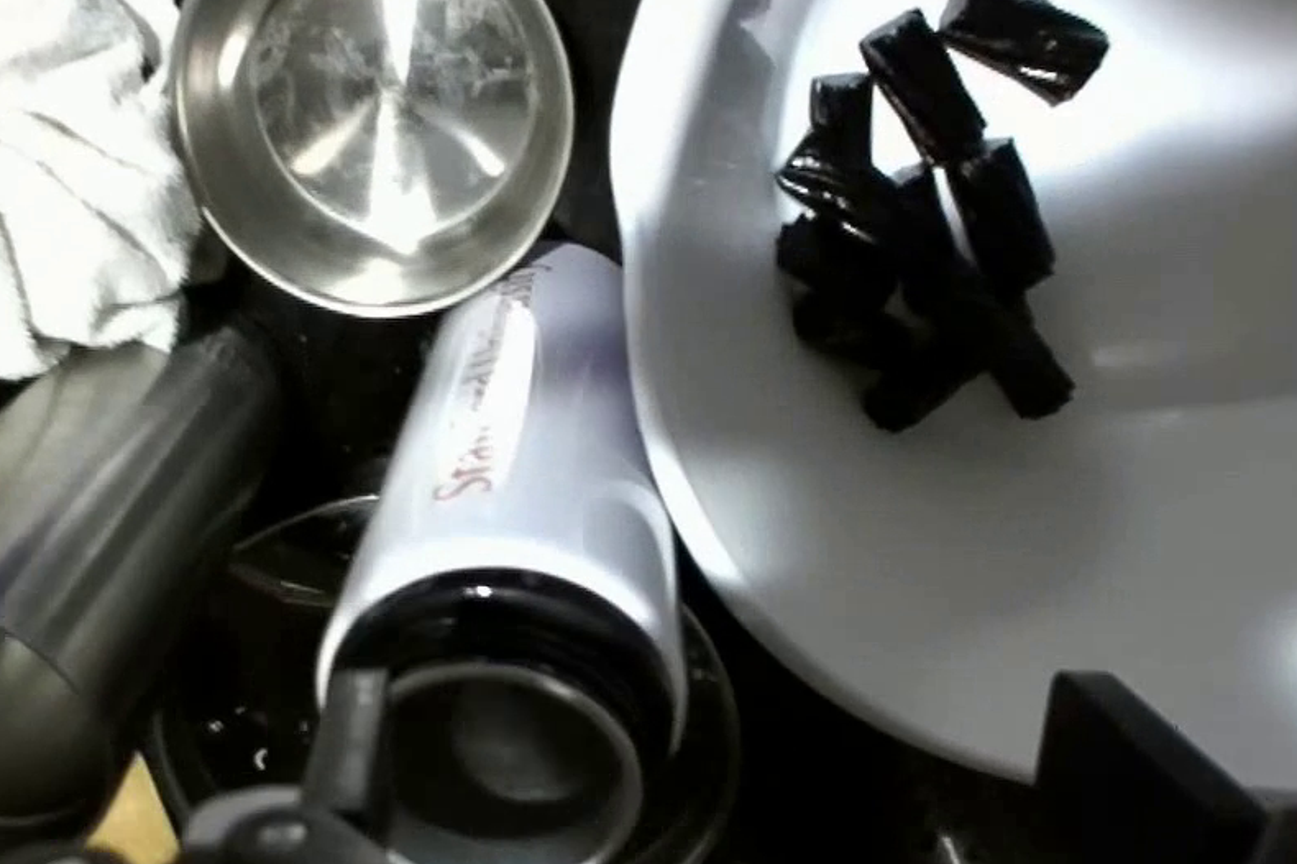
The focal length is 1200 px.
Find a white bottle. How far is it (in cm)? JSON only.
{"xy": [519, 437], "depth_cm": 26.0}
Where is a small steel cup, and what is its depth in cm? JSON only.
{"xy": [376, 148], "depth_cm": 35.7}
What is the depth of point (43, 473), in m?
0.293
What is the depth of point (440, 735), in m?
0.218
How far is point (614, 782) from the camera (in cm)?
21.4
